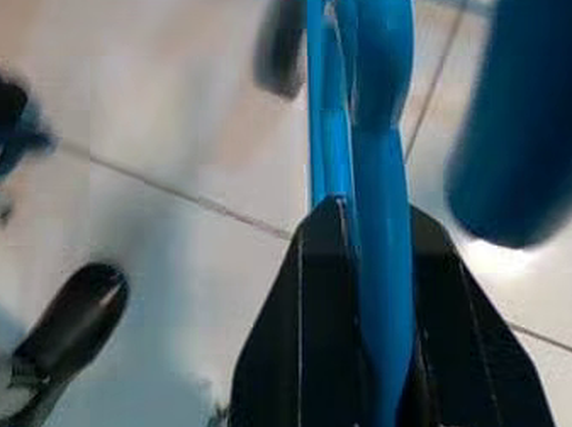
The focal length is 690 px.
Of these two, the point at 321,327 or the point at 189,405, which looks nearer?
the point at 321,327

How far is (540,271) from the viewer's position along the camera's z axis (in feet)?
2.065

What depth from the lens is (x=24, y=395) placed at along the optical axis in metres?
0.598

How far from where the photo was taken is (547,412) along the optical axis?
67 millimetres

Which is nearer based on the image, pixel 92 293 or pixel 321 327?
pixel 321 327

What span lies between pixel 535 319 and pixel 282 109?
12.17 inches

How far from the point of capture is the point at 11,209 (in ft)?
2.270

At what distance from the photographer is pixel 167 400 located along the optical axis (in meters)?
0.675

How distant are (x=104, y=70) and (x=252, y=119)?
0.536 feet

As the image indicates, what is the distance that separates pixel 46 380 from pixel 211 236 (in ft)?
0.634

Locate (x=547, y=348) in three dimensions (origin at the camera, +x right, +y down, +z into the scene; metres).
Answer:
(0.239, 0.122, 0.629)

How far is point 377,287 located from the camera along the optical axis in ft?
0.230

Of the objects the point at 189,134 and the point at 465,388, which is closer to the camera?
the point at 465,388

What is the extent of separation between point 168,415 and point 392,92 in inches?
25.60

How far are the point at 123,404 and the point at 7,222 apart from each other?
0.695 ft

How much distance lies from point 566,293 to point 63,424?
0.493m

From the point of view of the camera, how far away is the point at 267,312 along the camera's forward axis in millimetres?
76

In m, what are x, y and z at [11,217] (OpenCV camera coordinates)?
(-0.274, 0.003, 0.691)

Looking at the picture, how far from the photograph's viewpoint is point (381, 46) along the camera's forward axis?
0.213 feet

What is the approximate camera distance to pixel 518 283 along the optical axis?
63.1 centimetres

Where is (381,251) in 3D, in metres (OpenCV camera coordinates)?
(0.010, 0.004, 0.070)
